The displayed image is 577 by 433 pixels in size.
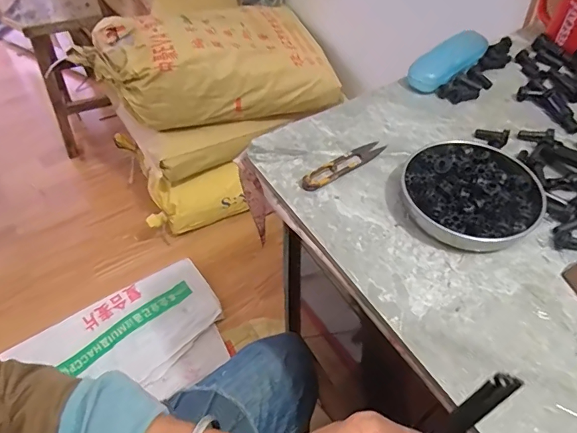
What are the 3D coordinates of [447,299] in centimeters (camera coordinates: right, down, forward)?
(14.7, 7.7, 40.3)

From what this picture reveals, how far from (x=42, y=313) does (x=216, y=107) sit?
82.0 cm

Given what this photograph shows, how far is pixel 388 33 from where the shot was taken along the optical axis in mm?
1776

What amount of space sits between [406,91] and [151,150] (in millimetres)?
875

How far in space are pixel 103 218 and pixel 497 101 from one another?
1324mm

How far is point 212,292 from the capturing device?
4.128ft

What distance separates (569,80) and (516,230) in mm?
340

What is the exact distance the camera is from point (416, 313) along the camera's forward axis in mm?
393

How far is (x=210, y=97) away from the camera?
1.199m

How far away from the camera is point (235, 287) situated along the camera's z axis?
1.319m

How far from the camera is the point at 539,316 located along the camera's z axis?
392mm

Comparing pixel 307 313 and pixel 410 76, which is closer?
pixel 410 76

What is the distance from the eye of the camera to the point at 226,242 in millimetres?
1426

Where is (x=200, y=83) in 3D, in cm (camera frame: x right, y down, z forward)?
(-23.4, -35.4, 115.9)

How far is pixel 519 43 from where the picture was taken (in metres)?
0.690

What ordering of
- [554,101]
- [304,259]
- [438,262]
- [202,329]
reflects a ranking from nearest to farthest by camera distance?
[438,262] → [554,101] → [202,329] → [304,259]

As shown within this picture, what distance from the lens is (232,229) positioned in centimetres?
144.6

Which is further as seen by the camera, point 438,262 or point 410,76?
point 410,76

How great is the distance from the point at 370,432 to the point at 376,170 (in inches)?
12.85

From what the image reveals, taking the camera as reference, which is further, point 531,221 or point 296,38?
point 296,38

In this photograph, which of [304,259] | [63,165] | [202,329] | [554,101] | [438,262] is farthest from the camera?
[63,165]

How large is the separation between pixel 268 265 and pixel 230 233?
0.596 feet

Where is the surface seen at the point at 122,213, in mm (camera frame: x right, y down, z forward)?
(-585, -10, 1526)
